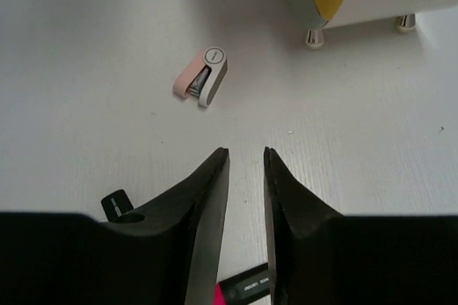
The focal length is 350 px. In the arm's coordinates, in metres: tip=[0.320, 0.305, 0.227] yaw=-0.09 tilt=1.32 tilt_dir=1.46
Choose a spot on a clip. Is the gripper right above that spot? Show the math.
Clip: at (200, 80)
Going straight down, the gripper lands at: (235, 223)
Error right in the picture ≈ -0.043 m
Error up in the picture ≈ 0.148 m
Picture right, in the arm's axes = (cos(yaw), sin(yaw)) = (cos(-0.09), sin(-0.09)) = (0.996, -0.090)
Picture up, in the arm's axes = (-sin(yaw), cos(yaw)) = (0.090, 0.996)
Move = error right × picture right + error up × picture up = -0.043 × (0.996, -0.090) + 0.148 × (0.090, 0.996) = (-0.030, 0.151) m
Goal = tip + move = (0.320, 0.305) + (-0.030, 0.151) = (0.290, 0.456) m
Distance to move = √((-0.030)² + 0.151²) = 0.154 m
Lined up (within 0.02 m)? 0.154 ≥ 0.02, so no
